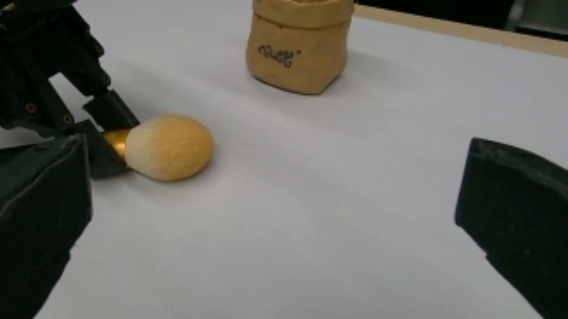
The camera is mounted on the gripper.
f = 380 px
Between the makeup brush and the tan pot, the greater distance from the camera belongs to the tan pot.
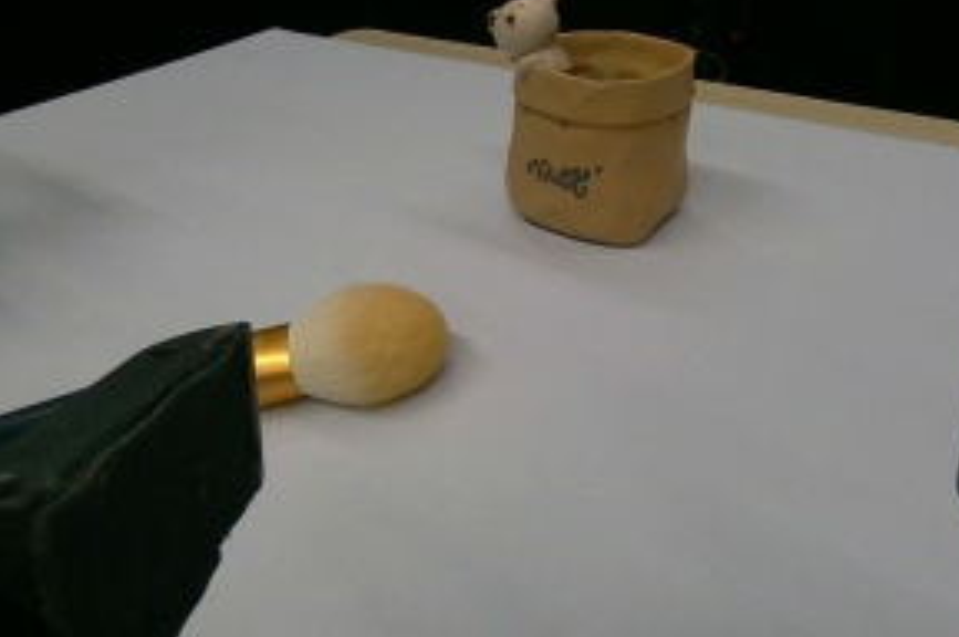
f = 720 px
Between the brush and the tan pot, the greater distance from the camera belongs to the tan pot.
